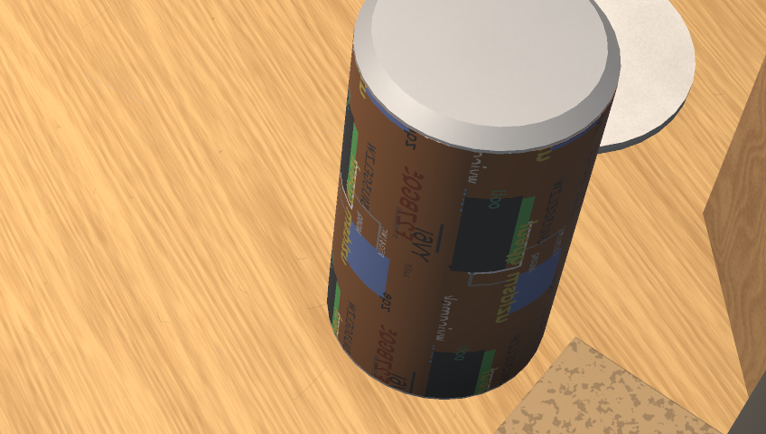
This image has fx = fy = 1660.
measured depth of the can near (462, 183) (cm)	39.7
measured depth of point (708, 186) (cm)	53.9
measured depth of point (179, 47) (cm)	55.6
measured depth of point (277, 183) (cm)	52.5
